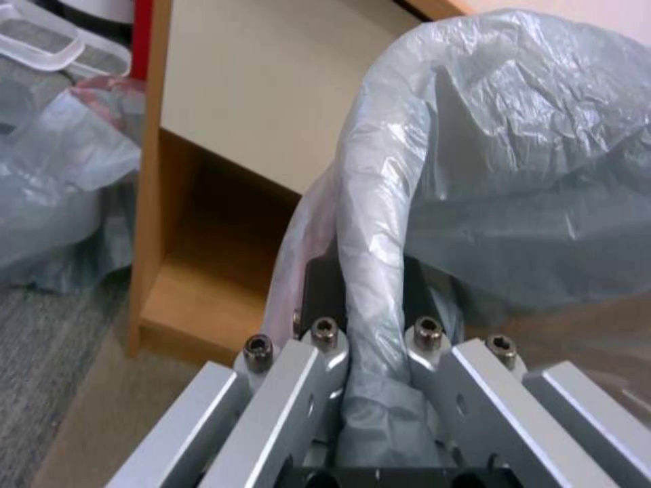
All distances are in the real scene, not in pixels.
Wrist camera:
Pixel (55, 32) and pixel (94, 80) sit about 36 centimetres from each other.
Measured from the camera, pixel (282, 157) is 29 centimetres away.
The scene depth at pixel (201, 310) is 44 centimetres.
